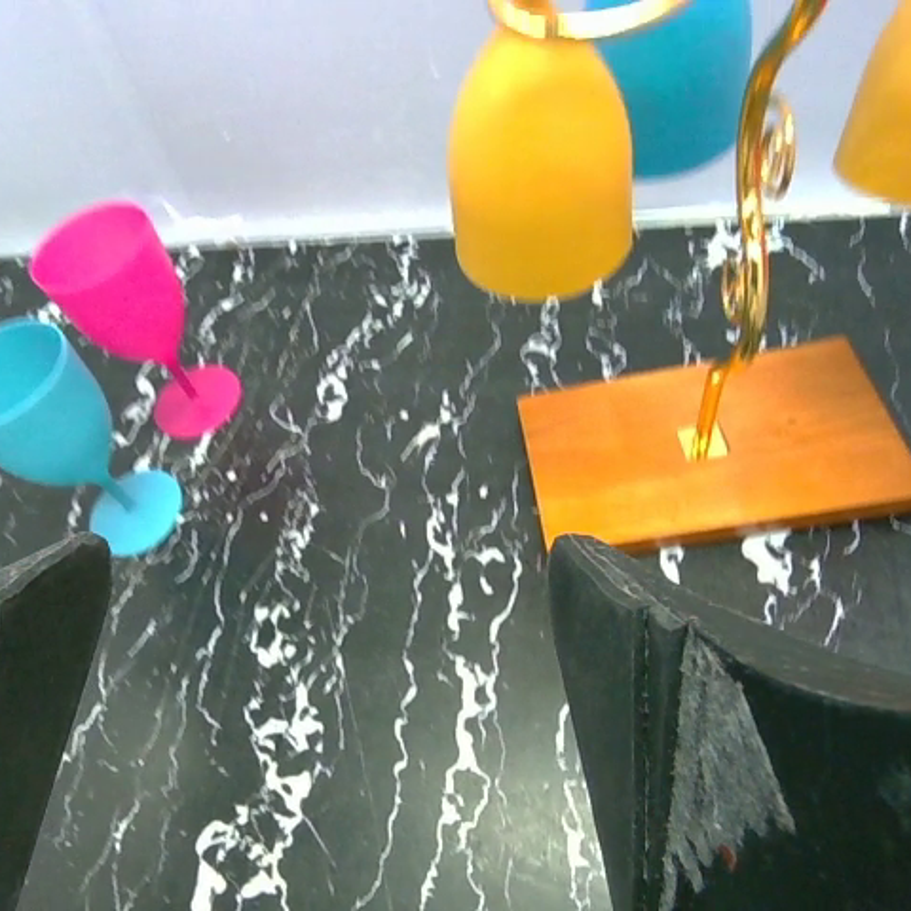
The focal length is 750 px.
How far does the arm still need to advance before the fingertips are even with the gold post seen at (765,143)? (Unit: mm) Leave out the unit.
216
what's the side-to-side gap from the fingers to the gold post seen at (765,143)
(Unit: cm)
right: 17.9
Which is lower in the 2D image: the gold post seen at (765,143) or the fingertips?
the fingertips
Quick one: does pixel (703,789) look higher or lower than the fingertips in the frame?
lower
